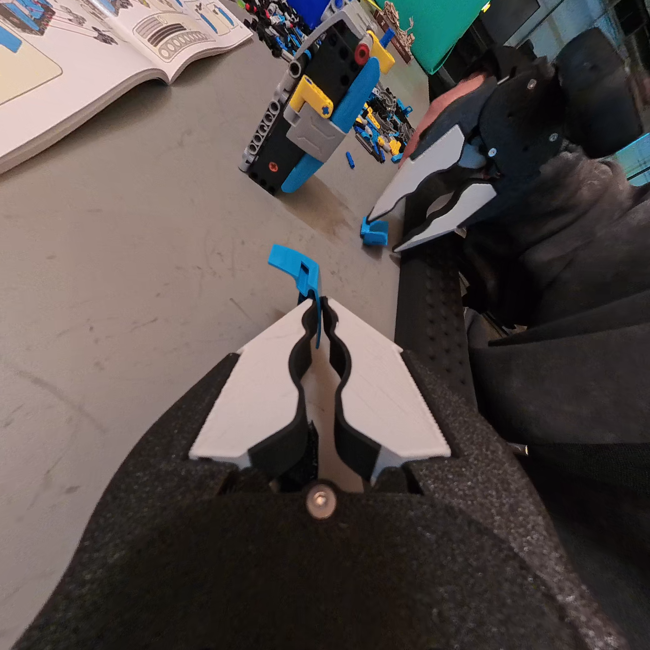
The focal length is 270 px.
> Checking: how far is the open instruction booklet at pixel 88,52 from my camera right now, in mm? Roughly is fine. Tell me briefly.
It's roughly 147 mm from the lens.
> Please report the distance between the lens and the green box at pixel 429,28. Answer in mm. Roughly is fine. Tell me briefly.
Estimated at 1061 mm.
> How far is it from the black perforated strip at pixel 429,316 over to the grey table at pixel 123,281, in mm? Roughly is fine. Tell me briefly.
Roughly 242 mm.
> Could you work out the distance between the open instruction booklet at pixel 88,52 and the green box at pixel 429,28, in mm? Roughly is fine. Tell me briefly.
Roughly 1460 mm in a straight line.
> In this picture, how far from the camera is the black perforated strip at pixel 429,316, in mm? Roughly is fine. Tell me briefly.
Maybe 267 mm.
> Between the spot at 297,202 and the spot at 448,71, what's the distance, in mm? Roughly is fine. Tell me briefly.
I get 3590 mm.
